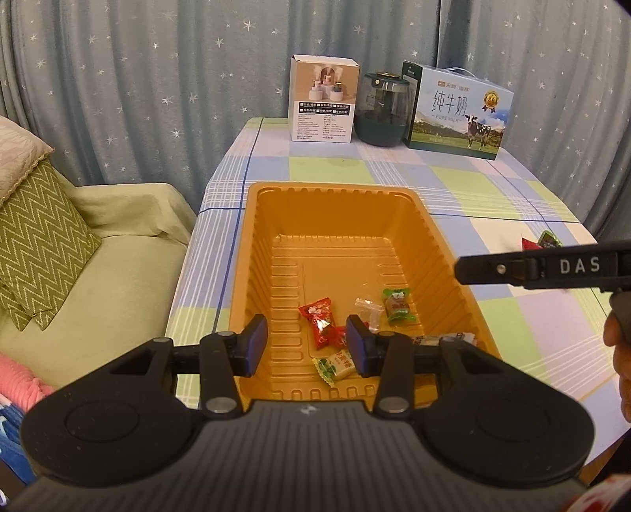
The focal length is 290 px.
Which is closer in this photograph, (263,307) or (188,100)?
(263,307)

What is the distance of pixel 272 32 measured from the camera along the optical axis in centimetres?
62.0

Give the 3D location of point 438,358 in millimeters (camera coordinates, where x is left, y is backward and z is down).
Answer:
(-43, -86, 36)

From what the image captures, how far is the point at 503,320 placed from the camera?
0.295 m

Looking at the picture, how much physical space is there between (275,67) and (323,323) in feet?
2.335

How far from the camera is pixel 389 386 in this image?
68mm

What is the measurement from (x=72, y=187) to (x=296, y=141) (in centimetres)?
82.7

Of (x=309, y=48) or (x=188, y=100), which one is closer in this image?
(x=309, y=48)

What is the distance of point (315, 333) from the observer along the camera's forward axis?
267 millimetres

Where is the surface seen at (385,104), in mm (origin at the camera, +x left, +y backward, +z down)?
(-166, -568, -311)

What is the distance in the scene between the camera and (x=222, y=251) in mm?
357

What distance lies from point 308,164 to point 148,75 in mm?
609

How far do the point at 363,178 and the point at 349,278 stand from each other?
0.788 ft

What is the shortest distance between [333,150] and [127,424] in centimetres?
60.0

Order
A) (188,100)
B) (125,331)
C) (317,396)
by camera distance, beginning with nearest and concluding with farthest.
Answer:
1. (317,396)
2. (125,331)
3. (188,100)

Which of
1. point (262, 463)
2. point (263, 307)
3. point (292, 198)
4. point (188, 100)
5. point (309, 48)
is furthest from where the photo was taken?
point (188, 100)

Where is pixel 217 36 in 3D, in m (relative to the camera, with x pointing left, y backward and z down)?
(0.246, -0.618, -0.576)

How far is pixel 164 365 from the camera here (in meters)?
0.075

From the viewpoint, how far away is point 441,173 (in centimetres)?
55.5

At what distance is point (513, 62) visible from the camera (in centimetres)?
62.0

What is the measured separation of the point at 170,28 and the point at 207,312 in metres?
0.767

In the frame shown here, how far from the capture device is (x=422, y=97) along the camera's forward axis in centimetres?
55.6
